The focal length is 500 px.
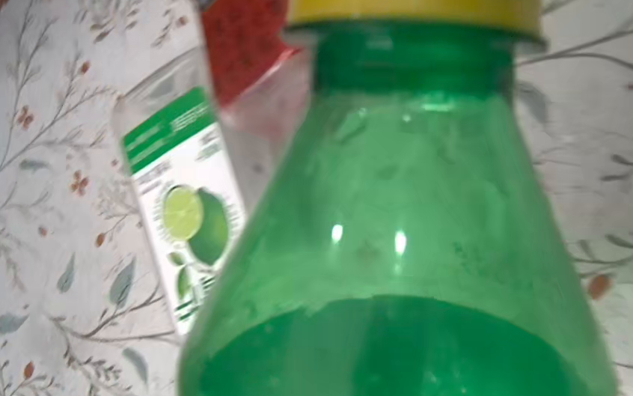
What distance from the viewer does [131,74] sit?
31.7cm

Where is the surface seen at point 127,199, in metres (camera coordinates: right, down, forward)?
(-0.106, 0.003, 0.313)

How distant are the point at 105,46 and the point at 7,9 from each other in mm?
92

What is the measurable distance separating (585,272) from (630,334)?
2.8 centimetres

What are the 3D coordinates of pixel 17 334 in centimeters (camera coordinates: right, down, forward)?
(-19.0, 8.6, 35.1)

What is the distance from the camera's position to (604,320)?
0.604 ft

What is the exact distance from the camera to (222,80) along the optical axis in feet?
0.67

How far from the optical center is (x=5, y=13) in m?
0.37

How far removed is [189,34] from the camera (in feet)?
0.98

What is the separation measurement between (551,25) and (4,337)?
14.56 inches

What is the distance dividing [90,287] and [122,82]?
0.378 feet

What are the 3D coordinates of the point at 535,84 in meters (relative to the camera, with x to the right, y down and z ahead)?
(0.093, -0.044, 0.206)

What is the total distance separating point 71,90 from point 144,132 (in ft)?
0.39

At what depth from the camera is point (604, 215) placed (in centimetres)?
18.8

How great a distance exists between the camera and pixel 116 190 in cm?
31.7

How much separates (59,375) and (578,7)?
1.128 feet

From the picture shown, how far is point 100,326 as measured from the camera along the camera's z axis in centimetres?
31.6

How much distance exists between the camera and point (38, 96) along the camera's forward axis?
354 millimetres
